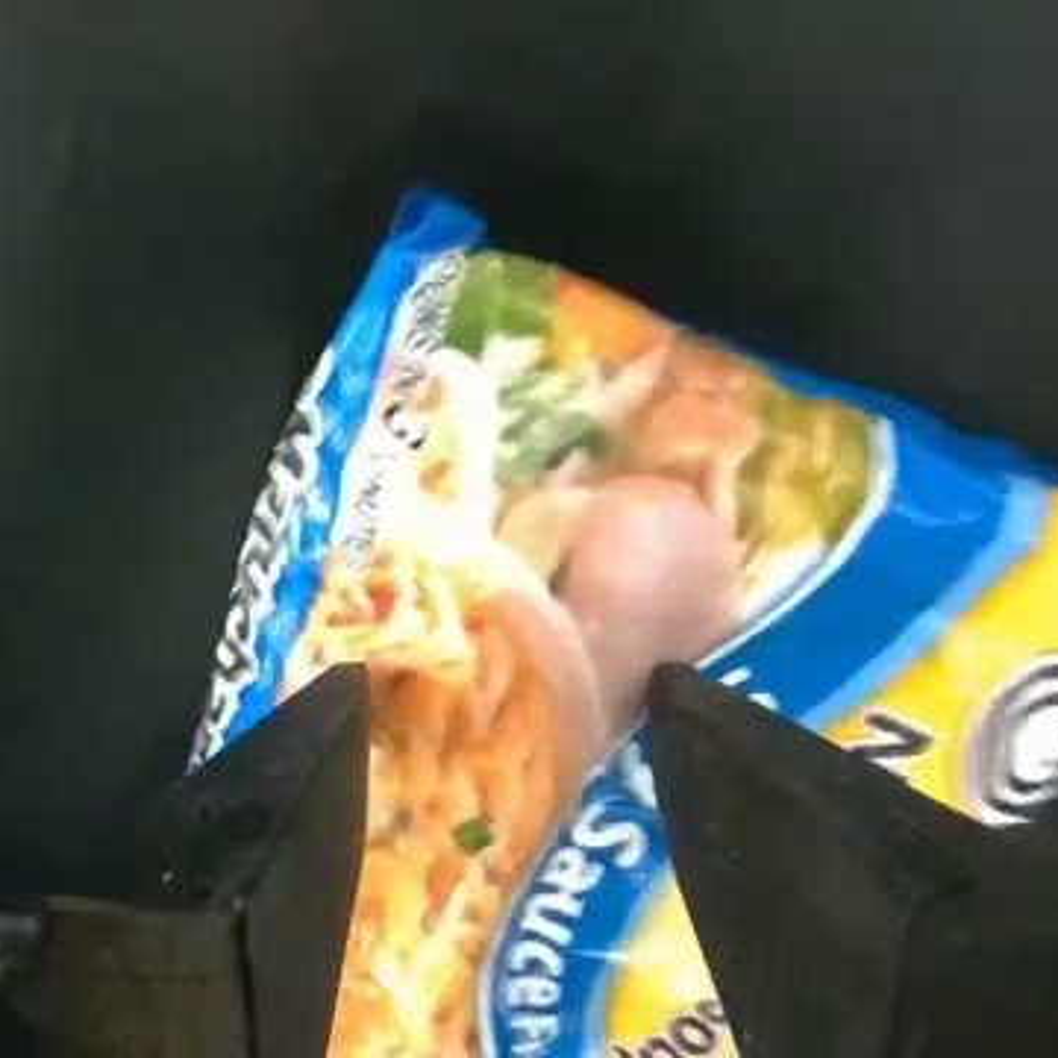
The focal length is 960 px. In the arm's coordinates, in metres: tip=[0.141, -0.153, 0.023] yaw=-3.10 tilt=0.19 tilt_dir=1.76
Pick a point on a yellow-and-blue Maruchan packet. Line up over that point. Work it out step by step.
Yellow-and-blue Maruchan packet: at (712, 559)
Where the gripper would land: (513, 703)
Gap right in the image ≈ 0.022 m
Gap up in the image ≈ 0.015 m
Image right, in the arm's axes = (cos(yaw), sin(yaw)) = (cos(-3.10), sin(-3.10)) = (-0.999, -0.042)
Image up, in the arm's axes = (-sin(yaw), cos(yaw)) = (0.042, -0.999)
Move = gap right × image right + gap up × image up = 0.022 × (-0.999, -0.042) + 0.015 × (0.042, -0.999) = (-0.021, -0.016) m
New position = tip + move = (0.141, -0.153) + (-0.021, -0.016) = (0.120, -0.169) m
Length of the move = √((-0.021)² + (-0.016)²) = 0.026 m
Lined up before the move (within 0.02 m)? 0.026 ≥ 0.02, so no
